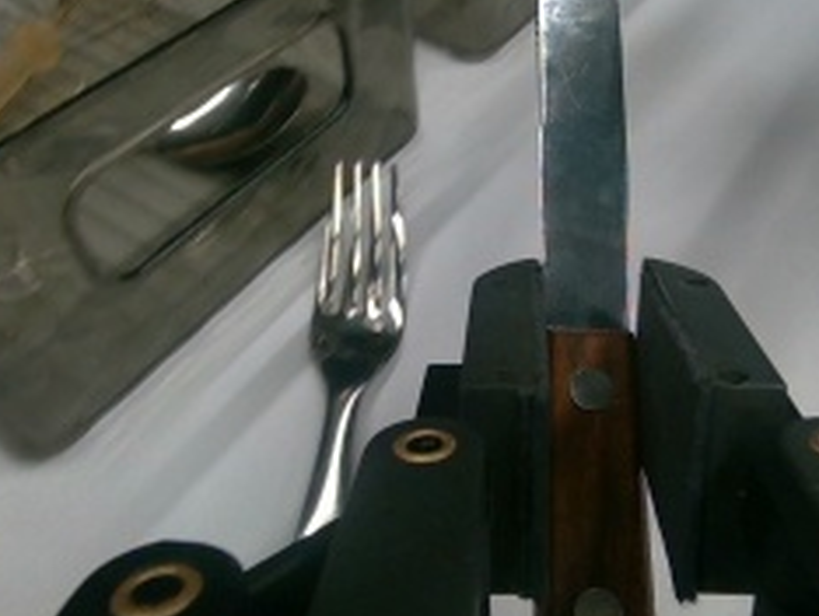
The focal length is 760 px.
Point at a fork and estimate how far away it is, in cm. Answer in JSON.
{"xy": [351, 306], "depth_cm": 20.7}
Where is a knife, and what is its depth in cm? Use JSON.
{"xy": [582, 120], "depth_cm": 10.6}
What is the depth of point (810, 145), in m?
0.260
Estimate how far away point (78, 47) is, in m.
0.276
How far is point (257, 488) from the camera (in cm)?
17.3
